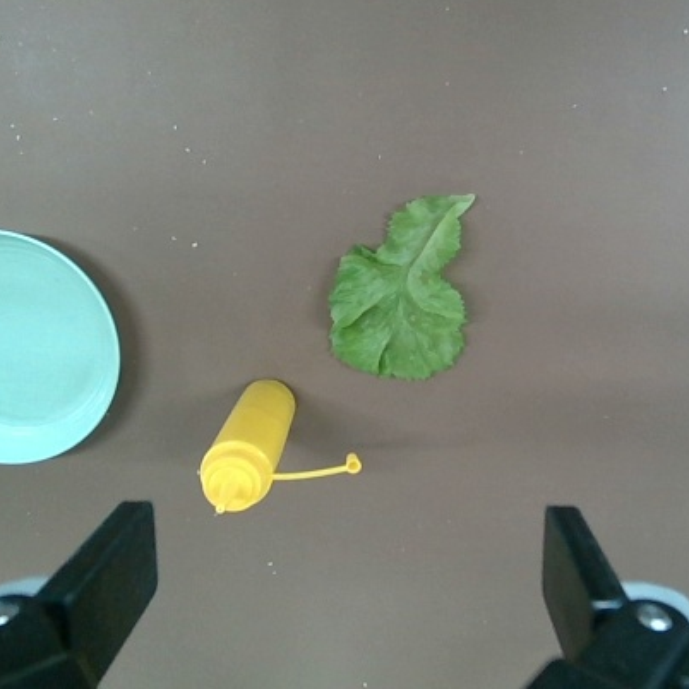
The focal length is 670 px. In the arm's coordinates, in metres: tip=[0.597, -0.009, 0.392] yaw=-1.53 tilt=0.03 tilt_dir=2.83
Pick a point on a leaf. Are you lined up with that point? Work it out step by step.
Leaf: pixel (398, 312)
Spot straight below the gripper: (387, 286)
Gap right in the image ≈ 0.009 m
Gap up in the image ≈ -0.022 m
Image right, in the arm's axes = (cos(yaw), sin(yaw)) = (cos(-1.53), sin(-1.53)) = (0.041, -0.999)
Image up, in the arm's axes = (-sin(yaw), cos(yaw)) = (0.999, 0.041)
Move = gap right · image right + gap up · image up = 0.009 · (0.041, -0.999) + (-0.022) · (0.999, 0.041) = (-0.022, -0.010) m
New position = tip + move = (0.597, -0.009) + (-0.022, -0.010) = (0.575, -0.019) m
Length of the move = √((-0.022)² + (-0.010)²) = 0.024 m
Lined up (within 0.02 m)? 0.024 ≥ 0.02, so no
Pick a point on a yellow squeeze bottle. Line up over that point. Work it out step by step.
Yellow squeeze bottle: pixel (237, 473)
Spot straight below the gripper: (387, 286)
Gap right in the image ≈ -0.094 m
Gap up in the image ≈ -0.099 m
Image right, in the arm's axes = (cos(yaw), sin(yaw)) = (cos(-1.53), sin(-1.53)) = (0.041, -0.999)
Image up, in the arm's axes = (-sin(yaw), cos(yaw)) = (0.999, 0.041)
Move = gap right · image right + gap up · image up = -0.094 · (0.041, -0.999) + (-0.099) · (0.999, 0.041) = (-0.103, 0.090) m
New position = tip + move = (0.597, -0.009) + (-0.103, 0.090) = (0.494, 0.081) m
Length of the move = √((-0.103)² + 0.090²) = 0.137 m
Lined up before the move (within 0.02 m)? 0.137 ≥ 0.02, so no
